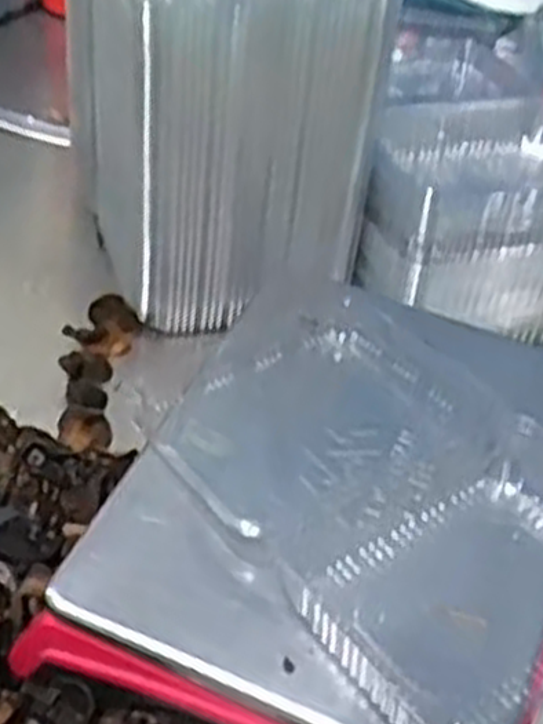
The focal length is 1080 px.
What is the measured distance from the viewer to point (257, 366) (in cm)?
62.1

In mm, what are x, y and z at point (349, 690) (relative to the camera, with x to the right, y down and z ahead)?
(34, 145, 476)

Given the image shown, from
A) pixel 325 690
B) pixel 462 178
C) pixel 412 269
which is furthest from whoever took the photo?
pixel 462 178

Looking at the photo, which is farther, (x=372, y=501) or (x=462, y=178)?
(x=462, y=178)

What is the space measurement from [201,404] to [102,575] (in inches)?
4.82

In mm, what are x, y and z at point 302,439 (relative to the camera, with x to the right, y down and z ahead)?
(16, 42, 583)

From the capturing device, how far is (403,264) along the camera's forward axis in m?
0.76

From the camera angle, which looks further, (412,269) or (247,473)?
(412,269)

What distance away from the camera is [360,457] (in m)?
0.58

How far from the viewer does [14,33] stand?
1231mm

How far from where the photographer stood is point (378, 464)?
1.885 ft

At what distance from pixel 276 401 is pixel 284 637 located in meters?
0.15

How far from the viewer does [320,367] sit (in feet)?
2.09

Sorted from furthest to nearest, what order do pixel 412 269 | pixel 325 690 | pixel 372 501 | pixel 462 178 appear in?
pixel 462 178 > pixel 412 269 > pixel 372 501 > pixel 325 690

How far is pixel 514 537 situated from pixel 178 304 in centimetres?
33.8

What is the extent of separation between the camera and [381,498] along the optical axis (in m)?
0.56

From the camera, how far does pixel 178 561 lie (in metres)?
0.52

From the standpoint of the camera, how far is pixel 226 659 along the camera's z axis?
484mm

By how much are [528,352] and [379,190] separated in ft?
0.65

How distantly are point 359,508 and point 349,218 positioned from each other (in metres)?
0.30

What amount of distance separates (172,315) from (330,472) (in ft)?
0.88

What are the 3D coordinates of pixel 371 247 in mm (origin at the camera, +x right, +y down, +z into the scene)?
(74, -85, 816)
